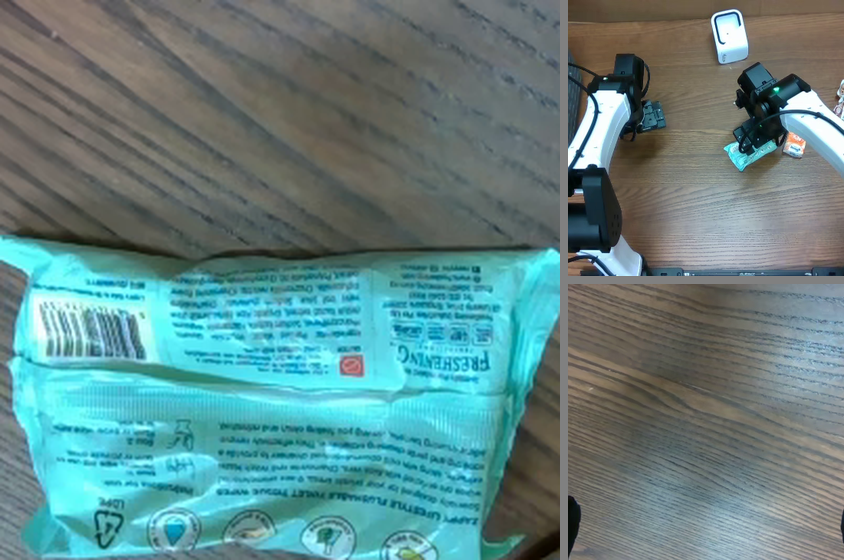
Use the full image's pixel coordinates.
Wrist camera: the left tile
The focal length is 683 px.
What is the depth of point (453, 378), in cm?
14.6
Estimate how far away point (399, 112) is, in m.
0.154
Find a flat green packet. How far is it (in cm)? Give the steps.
Location: (273, 409)
Endpoints: (13, 396), (523, 409)
Size in the image = sqrt((523 - 13)**2 + (409 - 396)**2) = 510 px
Physical size ~ 11.8 cm
Distance from the camera = focal length * physical size / size in the image = 683 * 11.8 / 510 = 15.8 cm
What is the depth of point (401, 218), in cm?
16.1
